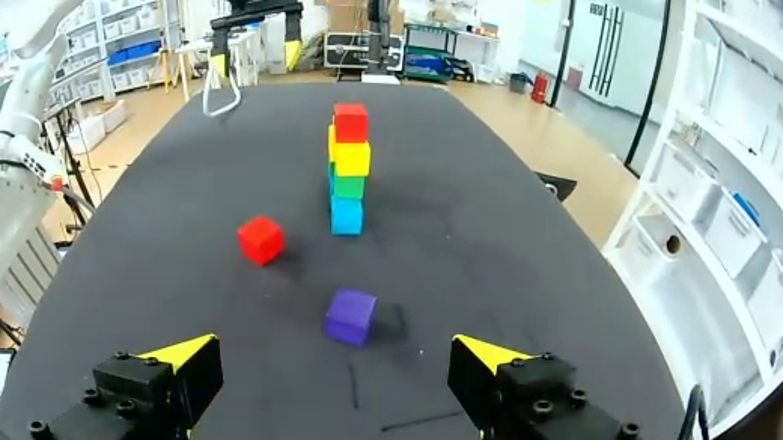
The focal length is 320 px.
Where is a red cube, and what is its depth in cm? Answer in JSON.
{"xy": [262, 235], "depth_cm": 28.2}
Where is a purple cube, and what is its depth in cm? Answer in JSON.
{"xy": [353, 308], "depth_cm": 22.4}
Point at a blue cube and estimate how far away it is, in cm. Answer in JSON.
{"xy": [345, 210], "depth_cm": 31.8}
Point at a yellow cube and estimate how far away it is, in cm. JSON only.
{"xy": [353, 157], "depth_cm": 29.4}
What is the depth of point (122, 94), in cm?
379.6
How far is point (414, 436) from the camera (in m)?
0.17
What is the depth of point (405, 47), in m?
3.77
